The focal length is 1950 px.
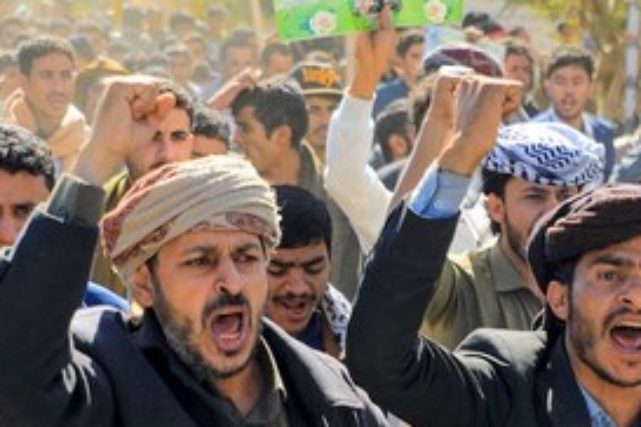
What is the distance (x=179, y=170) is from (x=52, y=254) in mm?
394

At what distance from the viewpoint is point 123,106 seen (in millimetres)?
3100

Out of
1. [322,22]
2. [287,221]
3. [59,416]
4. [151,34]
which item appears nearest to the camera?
[59,416]

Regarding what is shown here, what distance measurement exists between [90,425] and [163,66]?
13.7 m

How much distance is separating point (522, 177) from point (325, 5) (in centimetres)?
385

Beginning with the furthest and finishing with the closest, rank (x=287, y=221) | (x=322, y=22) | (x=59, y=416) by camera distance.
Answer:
(x=322, y=22) → (x=287, y=221) → (x=59, y=416)

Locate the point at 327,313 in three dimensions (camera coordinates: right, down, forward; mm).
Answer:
(16, 231, 4525)

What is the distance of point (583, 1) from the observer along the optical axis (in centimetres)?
1693

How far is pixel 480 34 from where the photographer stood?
14171 millimetres

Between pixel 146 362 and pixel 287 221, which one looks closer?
pixel 146 362

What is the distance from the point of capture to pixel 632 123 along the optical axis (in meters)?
14.4

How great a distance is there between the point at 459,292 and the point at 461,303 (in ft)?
0.10

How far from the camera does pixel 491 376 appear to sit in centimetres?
332

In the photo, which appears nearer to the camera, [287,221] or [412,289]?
[412,289]

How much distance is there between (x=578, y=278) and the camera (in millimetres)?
3376

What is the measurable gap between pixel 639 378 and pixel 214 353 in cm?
73

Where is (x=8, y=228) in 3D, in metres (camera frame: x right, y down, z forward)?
(-0.70, 0.03, 4.36)

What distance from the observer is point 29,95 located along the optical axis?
8.86 metres

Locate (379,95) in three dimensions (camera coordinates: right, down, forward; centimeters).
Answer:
(36, -72, 1197)

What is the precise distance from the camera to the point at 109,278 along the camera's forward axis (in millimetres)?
5620

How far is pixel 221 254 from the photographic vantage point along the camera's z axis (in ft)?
10.6

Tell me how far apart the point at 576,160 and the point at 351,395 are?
159 cm

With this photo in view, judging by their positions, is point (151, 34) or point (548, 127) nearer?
point (548, 127)
